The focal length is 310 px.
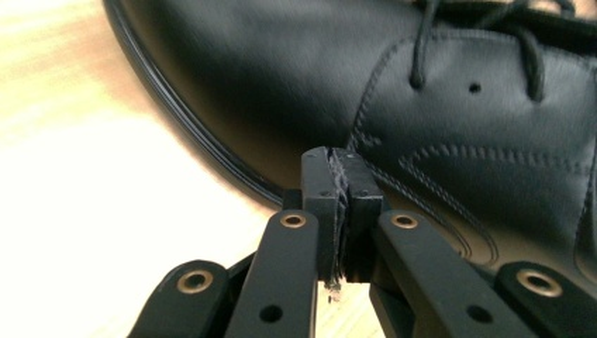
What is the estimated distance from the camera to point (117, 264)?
0.128 metres

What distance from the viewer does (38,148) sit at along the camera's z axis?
5.15 inches

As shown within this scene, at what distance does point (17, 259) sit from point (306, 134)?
4.83 inches

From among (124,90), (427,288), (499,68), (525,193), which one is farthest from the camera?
(124,90)

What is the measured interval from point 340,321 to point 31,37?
19.9 centimetres

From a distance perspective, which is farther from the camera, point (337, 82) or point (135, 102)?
point (135, 102)

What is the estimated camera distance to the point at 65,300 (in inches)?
4.72

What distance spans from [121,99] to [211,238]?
0.080 metres

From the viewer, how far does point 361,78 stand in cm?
10.4

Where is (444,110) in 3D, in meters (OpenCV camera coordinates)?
(0.048, -0.019, 0.101)

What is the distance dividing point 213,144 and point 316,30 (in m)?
0.072

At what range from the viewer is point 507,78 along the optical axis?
9.8cm

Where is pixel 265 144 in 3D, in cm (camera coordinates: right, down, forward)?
(-1.4, -1.0, 12.9)

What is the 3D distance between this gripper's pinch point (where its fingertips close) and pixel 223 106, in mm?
58

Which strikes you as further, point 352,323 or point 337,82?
point 352,323

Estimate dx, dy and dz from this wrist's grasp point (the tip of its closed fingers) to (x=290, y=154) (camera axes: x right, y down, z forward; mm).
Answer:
(-13, -8, 10)

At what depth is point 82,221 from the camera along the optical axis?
12.8 cm

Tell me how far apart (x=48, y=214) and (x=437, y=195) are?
0.508ft

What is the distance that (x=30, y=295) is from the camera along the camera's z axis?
0.117m

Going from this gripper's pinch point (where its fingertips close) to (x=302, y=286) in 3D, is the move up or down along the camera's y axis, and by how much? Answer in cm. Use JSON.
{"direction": "down", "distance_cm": 1.9}

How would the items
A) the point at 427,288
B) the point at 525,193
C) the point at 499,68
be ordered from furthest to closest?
the point at 525,193, the point at 499,68, the point at 427,288

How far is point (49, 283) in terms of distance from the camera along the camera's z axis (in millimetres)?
120

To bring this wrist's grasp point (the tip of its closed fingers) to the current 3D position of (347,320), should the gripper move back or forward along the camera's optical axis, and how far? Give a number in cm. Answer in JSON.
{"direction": "forward", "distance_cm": 3.9}

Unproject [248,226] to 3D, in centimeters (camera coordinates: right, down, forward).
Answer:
(-2.4, 2.8, 14.9)

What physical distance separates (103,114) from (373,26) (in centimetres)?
12.5

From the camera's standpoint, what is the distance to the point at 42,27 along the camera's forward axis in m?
0.144

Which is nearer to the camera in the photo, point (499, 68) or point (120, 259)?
point (499, 68)
